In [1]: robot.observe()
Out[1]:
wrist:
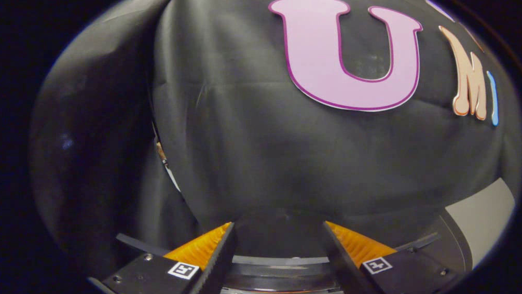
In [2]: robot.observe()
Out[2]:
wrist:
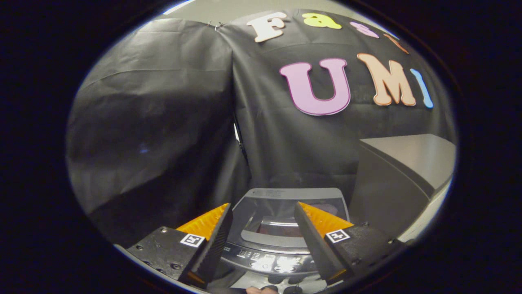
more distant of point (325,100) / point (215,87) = point (215,87)
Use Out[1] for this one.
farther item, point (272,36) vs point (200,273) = point (272,36)
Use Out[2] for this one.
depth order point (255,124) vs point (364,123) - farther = point (255,124)
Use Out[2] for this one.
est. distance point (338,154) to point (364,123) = 0.107 metres
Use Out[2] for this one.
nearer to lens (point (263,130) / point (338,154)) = point (338,154)
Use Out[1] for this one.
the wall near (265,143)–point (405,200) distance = 0.374 metres
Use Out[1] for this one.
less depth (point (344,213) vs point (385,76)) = point (385,76)
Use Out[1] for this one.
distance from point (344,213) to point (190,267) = 0.363 metres
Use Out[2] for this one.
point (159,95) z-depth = 0.200 metres
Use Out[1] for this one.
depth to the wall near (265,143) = 0.315 metres
